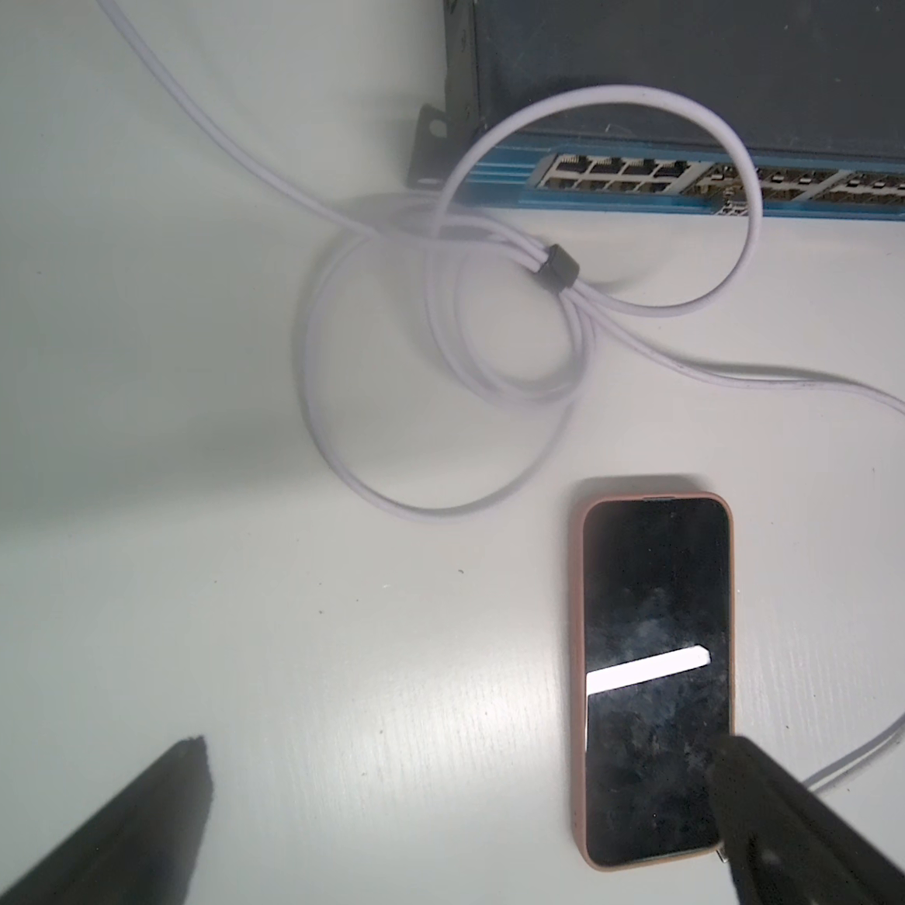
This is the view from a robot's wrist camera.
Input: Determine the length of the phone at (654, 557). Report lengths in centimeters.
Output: 14.8
